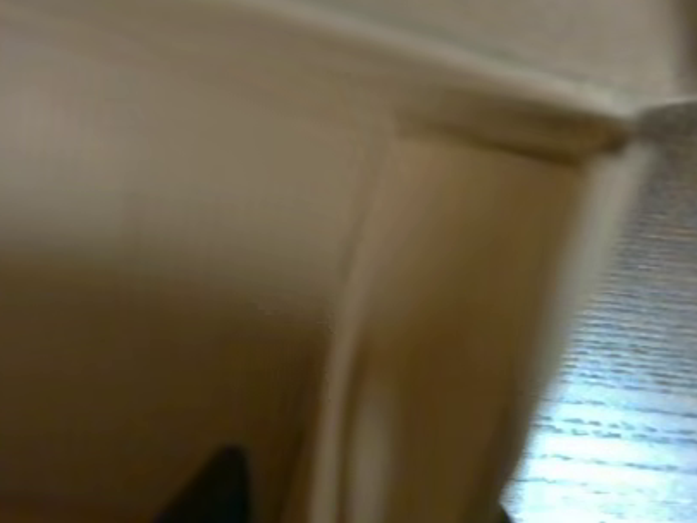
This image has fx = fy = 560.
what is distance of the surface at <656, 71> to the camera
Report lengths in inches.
5.7in
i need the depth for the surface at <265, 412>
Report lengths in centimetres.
16.0cm
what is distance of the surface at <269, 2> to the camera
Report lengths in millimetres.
133mm
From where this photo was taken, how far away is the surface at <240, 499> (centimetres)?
8.4cm
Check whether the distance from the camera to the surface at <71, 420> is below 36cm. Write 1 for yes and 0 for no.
1
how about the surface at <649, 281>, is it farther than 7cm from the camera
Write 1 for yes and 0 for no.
1
